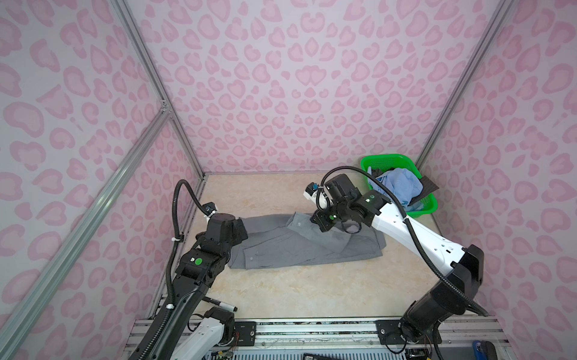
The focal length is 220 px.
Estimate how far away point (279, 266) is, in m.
0.887
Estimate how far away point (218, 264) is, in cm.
50.8
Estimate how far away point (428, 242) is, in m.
0.465
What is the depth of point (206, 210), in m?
0.613
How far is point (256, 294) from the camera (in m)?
0.834
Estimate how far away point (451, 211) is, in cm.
101.0
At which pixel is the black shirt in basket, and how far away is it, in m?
(428, 187), 1.009 m
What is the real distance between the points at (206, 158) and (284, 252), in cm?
65.5
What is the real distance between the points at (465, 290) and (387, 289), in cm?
46.9
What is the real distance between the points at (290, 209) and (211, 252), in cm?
56.2
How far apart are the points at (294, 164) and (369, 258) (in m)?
0.607
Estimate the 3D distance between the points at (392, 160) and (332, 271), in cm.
66.8
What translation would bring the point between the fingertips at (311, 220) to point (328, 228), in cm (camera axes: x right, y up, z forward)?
4.4, -1.3, -9.9
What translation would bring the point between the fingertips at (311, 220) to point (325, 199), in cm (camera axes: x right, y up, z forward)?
3.6, 7.5, -9.6
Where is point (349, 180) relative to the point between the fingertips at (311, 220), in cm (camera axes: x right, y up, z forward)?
8.9, 12.8, -17.4
